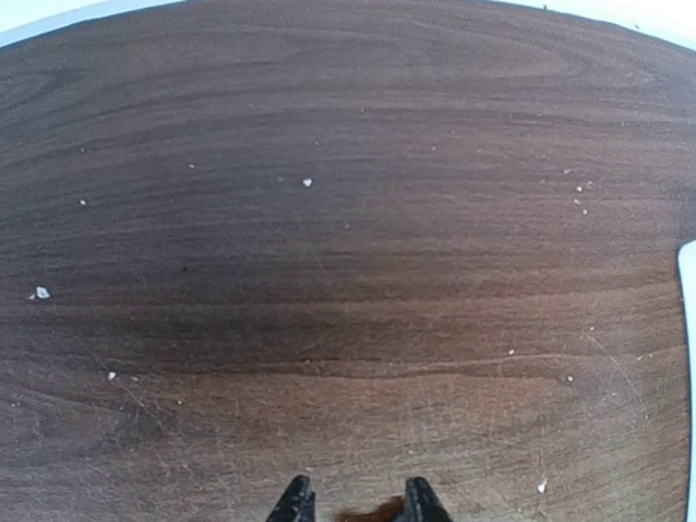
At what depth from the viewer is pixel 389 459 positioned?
163mm

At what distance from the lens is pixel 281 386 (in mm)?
168

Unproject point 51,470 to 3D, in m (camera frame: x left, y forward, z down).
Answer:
(0.137, 0.146, 0.094)

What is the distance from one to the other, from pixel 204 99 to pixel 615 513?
0.989ft

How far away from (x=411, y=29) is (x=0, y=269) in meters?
0.260

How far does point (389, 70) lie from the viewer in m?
0.213

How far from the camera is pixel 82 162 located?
0.185 meters

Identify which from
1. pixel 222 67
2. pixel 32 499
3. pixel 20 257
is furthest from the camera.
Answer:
pixel 222 67

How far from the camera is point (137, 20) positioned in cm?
21.1

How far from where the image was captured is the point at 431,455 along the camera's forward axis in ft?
0.541

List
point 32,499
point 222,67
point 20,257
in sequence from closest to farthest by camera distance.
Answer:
point 32,499 < point 20,257 < point 222,67

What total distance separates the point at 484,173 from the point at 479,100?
0.151 ft

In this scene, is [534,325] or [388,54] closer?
[534,325]

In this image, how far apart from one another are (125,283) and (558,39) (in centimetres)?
29.5

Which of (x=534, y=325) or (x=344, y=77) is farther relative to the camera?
(x=344, y=77)

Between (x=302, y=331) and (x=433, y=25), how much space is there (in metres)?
0.191

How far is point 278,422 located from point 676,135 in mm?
308

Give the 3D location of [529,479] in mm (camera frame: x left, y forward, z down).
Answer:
(-83, 165, 100)

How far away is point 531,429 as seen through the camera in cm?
17.1

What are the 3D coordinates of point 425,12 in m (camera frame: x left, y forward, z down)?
(-0.046, 0.229, -0.153)

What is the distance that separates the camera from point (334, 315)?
6.97 inches

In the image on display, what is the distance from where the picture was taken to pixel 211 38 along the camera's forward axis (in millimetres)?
210
